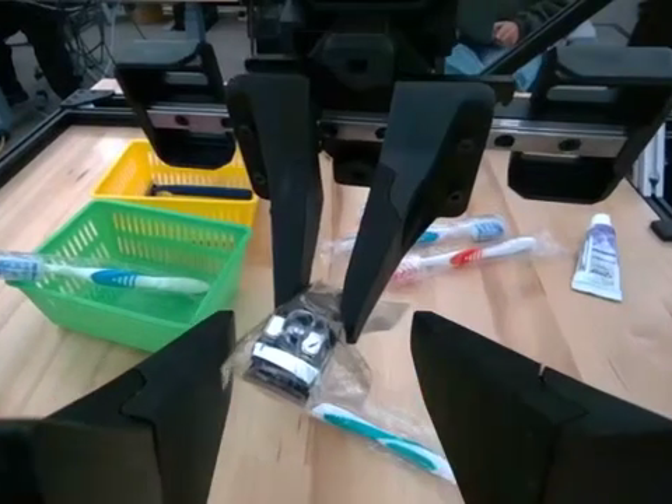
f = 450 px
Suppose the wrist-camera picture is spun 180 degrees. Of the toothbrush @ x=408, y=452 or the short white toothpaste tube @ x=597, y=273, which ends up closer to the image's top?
the toothbrush
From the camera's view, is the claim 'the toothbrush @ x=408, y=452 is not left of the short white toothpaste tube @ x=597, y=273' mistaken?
yes
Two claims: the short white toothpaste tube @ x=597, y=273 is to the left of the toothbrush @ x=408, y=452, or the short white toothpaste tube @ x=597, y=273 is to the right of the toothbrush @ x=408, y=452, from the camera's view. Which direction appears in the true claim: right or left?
right
